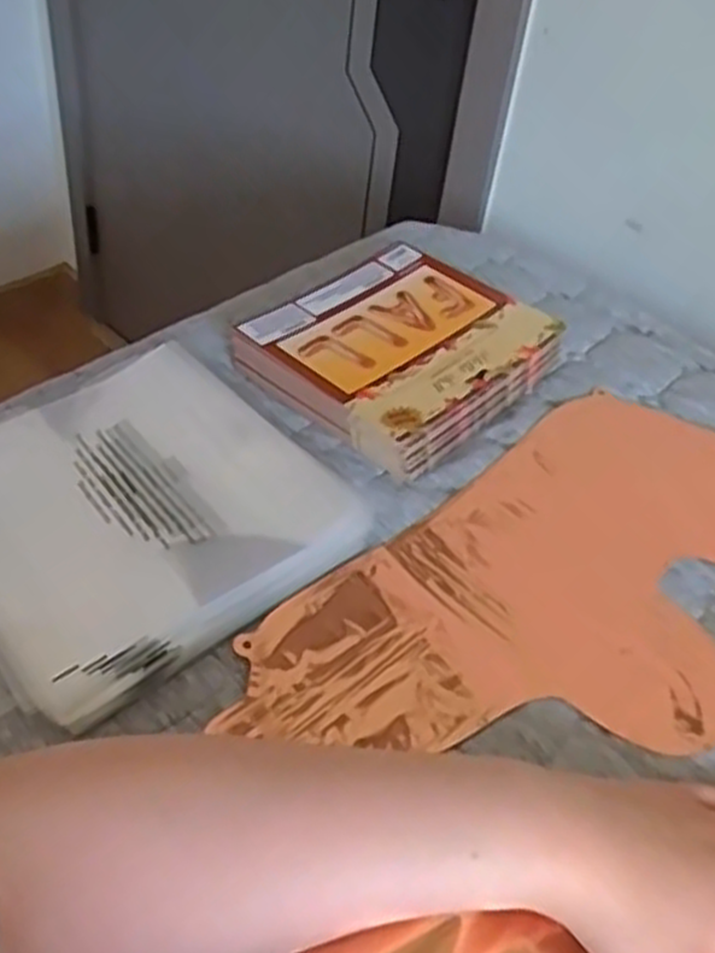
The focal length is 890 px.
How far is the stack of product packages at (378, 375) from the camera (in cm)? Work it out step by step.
Edges: (232, 344), (563, 327)
Real size ≈ 25.1 cm
Size in pixels = √((563 − 232)² + (344 − 327)²) = 331 px
Distance from the camera = focal length × real size / size in pixels = 890 × 25.1 / 331 = 67.5 cm
